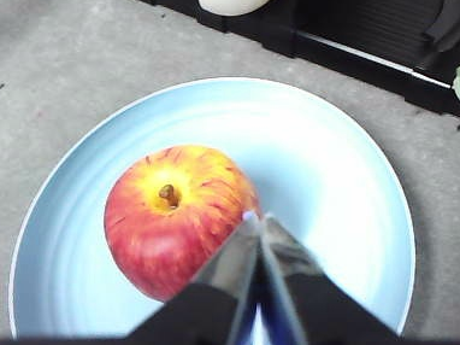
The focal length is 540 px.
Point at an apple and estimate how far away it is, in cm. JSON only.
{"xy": [184, 196], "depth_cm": 23.1}
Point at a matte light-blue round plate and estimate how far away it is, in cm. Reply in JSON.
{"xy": [320, 174], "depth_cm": 30.2}
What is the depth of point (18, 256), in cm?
27.9
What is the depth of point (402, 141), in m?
0.313
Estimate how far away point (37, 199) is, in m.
0.291
